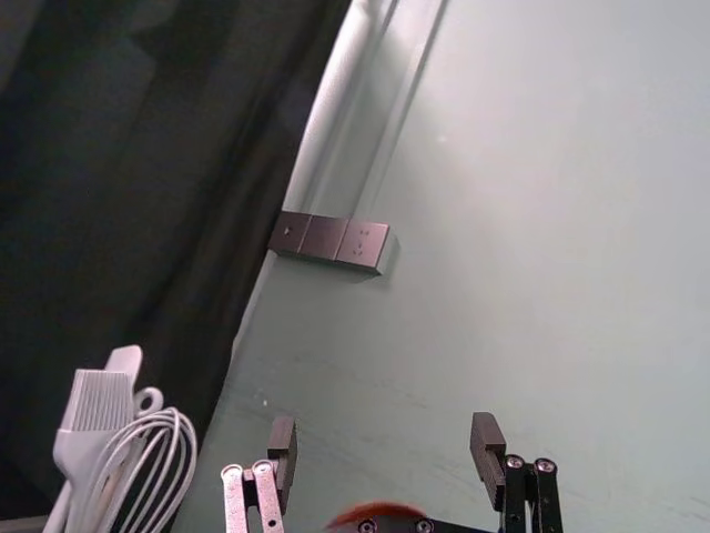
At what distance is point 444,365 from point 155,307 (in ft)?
1.723

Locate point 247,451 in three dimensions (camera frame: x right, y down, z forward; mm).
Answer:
(-198, 342, 811)

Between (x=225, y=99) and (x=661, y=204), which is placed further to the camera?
(x=225, y=99)

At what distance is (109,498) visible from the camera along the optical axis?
0.730 ft

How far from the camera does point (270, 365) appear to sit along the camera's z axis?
2.805 ft

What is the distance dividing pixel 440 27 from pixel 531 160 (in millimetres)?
399

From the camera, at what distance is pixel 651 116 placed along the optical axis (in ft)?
2.256

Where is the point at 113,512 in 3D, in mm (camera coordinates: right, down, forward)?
(-126, 129, 227)

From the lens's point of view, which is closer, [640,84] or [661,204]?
[661,204]

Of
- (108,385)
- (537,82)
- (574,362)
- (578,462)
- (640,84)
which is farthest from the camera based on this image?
(537,82)

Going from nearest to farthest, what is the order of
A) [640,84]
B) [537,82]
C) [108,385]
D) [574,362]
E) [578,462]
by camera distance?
[108,385] → [578,462] → [574,362] → [640,84] → [537,82]

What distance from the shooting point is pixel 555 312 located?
0.658 m

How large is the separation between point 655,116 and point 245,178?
724mm

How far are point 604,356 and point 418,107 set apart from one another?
0.580m

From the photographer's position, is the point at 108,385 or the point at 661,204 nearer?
the point at 108,385

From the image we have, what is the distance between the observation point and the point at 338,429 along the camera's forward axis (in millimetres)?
747

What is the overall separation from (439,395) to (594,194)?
40.2cm

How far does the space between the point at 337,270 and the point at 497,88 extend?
0.462 m

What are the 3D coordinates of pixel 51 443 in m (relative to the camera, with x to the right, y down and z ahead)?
(-0.499, 0.290, 0.714)

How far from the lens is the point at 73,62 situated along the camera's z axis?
645mm

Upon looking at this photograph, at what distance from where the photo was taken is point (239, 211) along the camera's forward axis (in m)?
0.878

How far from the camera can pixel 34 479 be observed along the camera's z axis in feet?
2.300

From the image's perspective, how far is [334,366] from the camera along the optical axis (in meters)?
0.792
